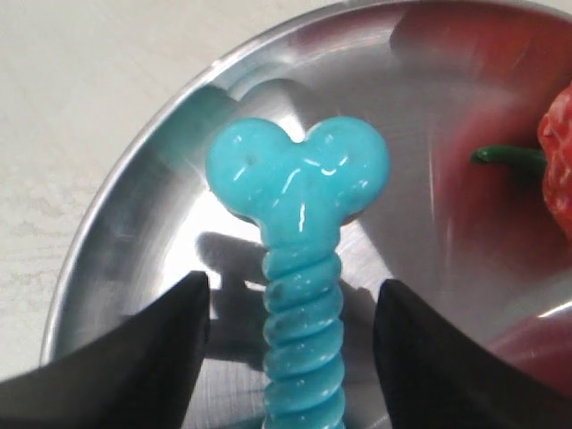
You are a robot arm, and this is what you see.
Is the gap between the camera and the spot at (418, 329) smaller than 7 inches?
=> yes
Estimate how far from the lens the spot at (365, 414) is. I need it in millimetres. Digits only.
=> 149
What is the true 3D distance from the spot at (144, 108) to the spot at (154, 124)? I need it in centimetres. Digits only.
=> 1.8
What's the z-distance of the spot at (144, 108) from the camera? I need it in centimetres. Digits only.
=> 15.5
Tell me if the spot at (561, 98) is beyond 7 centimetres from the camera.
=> yes
